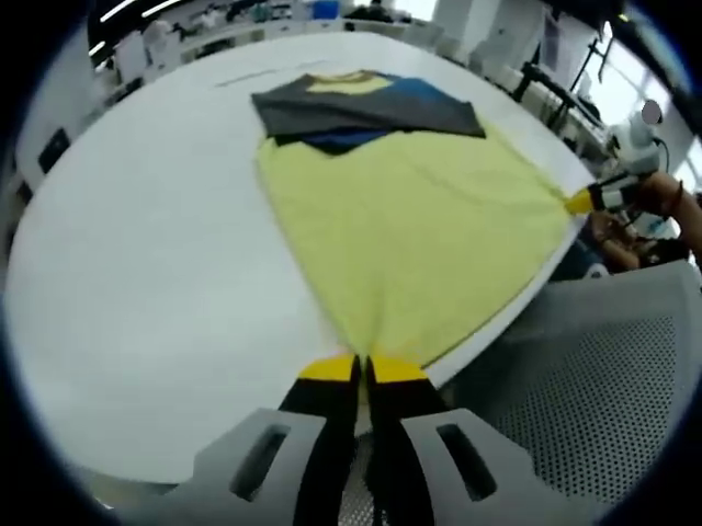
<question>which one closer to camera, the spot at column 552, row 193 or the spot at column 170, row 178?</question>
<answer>The spot at column 170, row 178.</answer>
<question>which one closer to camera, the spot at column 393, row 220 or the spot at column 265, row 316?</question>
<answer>The spot at column 265, row 316.</answer>
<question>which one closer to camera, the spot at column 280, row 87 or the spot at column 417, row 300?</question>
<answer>The spot at column 417, row 300.</answer>
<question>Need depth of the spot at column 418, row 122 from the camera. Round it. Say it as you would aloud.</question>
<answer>Ten inches.</answer>
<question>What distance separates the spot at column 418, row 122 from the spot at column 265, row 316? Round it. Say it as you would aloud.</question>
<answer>Eleven inches.</answer>
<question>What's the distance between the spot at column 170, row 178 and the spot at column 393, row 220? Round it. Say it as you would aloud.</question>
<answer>Ten inches.</answer>
